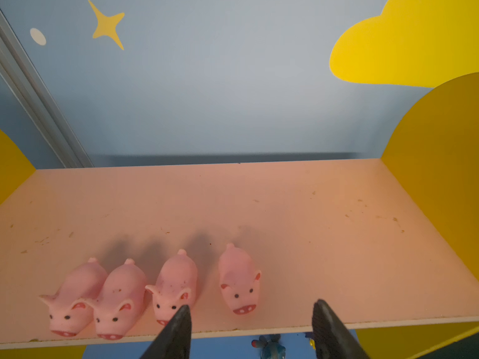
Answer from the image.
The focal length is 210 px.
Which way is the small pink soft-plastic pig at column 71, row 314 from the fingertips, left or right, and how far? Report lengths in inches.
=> left by 5.0
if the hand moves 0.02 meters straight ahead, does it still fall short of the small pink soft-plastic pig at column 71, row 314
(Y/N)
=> Y
